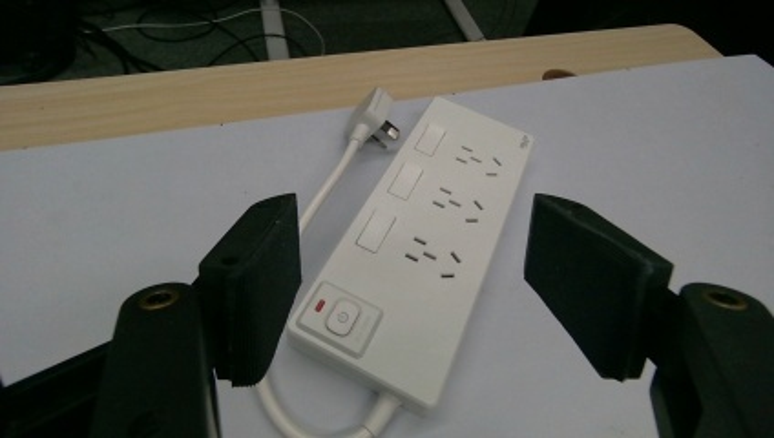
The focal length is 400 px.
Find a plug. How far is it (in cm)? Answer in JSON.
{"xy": [369, 125], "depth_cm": 29.1}
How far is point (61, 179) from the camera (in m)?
0.264
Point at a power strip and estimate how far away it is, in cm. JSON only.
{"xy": [376, 322], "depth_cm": 21.1}
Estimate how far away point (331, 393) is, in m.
0.212
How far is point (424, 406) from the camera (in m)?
0.194
